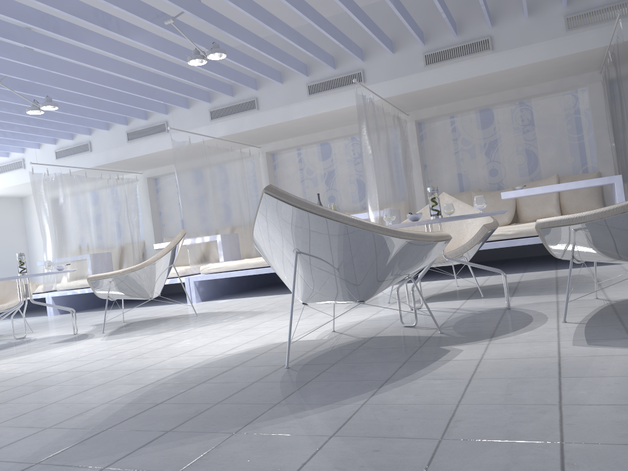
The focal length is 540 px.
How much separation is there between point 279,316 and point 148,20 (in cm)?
262

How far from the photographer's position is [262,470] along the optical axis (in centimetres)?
123

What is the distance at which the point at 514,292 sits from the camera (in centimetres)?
356

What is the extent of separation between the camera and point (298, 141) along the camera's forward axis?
765 centimetres

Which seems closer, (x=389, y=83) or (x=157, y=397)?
(x=157, y=397)

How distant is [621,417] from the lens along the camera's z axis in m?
1.26

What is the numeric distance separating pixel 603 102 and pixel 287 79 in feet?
11.9

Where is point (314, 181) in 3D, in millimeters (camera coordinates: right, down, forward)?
(13, -768, 7786)

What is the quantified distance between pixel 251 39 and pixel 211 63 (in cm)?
78

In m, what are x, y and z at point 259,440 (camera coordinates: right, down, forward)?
(-0.14, 0.54, 1.42)

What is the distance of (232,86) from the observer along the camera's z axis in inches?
271

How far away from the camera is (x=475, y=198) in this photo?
2.84 metres

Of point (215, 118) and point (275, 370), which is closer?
point (275, 370)

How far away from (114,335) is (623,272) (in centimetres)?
374

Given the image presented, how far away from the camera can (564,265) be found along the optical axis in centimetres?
486

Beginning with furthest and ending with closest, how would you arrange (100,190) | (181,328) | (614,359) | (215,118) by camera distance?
(100,190)
(215,118)
(181,328)
(614,359)

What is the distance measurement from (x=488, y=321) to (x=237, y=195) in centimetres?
500

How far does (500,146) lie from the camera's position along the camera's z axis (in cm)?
675

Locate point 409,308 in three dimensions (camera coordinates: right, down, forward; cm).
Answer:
(59, 45, 337)

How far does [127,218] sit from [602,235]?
24.0ft

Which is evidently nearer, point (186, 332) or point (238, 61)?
point (186, 332)

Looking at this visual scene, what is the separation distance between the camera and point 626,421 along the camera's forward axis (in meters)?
1.24

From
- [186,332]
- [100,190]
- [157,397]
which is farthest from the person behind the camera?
[100,190]
